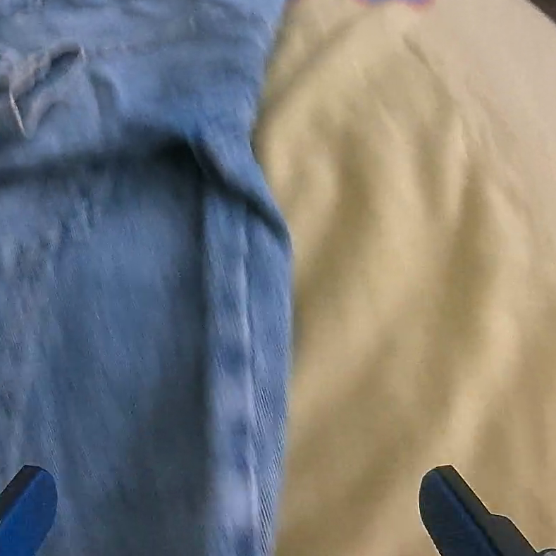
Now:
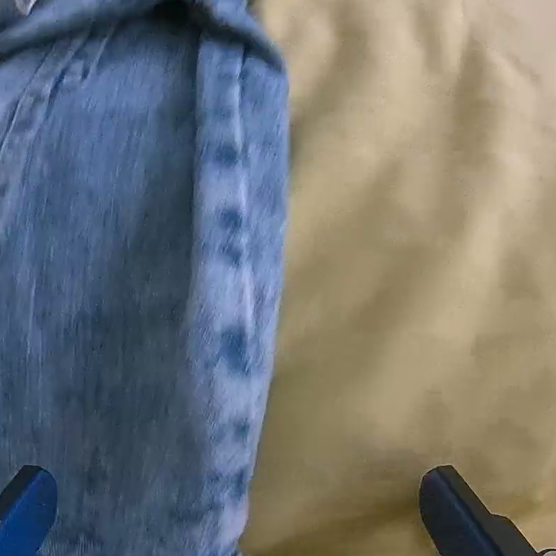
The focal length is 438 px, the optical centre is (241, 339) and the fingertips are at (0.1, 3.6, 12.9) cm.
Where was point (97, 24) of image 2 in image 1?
[102, 158]
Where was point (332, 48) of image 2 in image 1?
[334, 198]
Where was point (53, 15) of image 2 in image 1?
[56, 141]
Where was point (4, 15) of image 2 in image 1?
[6, 133]
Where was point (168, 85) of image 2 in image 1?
[175, 245]
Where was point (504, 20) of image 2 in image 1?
[504, 138]
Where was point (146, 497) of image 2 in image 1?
out of view
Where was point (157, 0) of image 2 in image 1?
[162, 142]
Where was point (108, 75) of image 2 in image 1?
[115, 225]
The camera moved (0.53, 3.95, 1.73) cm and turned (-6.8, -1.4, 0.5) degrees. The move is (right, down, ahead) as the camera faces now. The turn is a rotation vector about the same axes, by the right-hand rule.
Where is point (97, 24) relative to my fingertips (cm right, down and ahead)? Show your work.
In image 1: (102, 158)
Lens distortion: too large to triangulate
Estimated depth ~ 15.2 cm
Right of the camera ~ -6.5 cm
Down from the camera ~ -14.3 cm
Offset = (right, down, depth) - fingertips = (-6.5, -14.3, 15.2) - (0.1, 3.6, 12.9) = (-6.6, -17.9, 2.3) cm
Is that point where the fingertips would close? no
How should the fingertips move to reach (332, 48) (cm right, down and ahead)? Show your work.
In image 1: (334, 198)
Lens distortion: too large to triangulate
Estimated depth ~ 14.6 cm
Right of the camera ~ 3.7 cm
Down from the camera ~ -11.8 cm
Offset = (right, down, depth) - fingertips = (3.7, -11.8, 14.6) - (0.1, 3.6, 12.9) = (3.6, -15.4, 1.7) cm
Is that point where the fingertips would close? no
